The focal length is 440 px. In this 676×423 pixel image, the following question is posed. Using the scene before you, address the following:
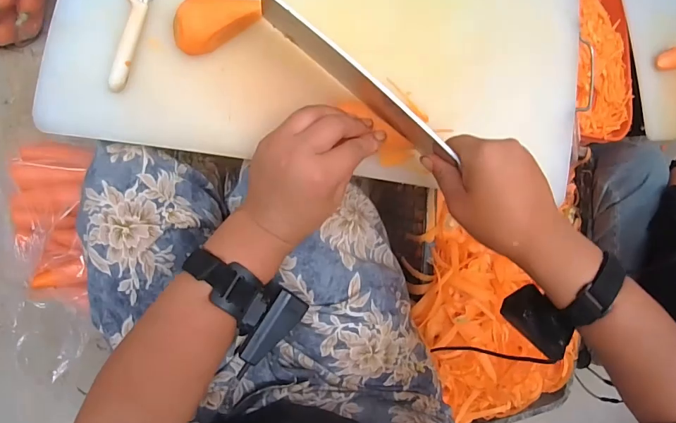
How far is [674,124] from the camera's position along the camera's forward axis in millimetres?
604

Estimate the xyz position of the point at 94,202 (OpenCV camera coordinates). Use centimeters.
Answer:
(-21.3, -0.7, 33.6)

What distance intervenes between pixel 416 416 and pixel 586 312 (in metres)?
0.241

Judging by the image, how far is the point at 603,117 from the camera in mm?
588

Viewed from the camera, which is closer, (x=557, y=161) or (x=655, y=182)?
(x=557, y=161)

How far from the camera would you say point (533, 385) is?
653mm

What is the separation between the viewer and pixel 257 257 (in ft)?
1.053

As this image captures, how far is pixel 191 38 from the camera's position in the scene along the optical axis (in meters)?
0.311

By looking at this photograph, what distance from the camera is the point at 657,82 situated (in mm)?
594

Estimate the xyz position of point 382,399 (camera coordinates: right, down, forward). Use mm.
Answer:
(45, 194, 418)

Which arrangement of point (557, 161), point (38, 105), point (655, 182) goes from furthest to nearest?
point (655, 182)
point (557, 161)
point (38, 105)

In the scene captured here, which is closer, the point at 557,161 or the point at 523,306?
the point at 523,306

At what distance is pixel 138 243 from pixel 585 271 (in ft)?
1.175

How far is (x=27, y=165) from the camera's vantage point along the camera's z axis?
0.524 m

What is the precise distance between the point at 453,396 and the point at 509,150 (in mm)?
473

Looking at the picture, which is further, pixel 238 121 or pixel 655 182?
pixel 655 182

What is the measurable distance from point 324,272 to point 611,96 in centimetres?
52.4

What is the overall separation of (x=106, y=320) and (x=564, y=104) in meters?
0.528

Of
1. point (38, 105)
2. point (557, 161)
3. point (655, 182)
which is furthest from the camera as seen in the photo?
point (655, 182)

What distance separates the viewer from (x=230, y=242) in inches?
12.63

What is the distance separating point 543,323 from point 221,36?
343 millimetres

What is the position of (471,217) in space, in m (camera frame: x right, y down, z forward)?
(0.094, 0.004, 0.297)

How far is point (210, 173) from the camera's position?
1.661 feet
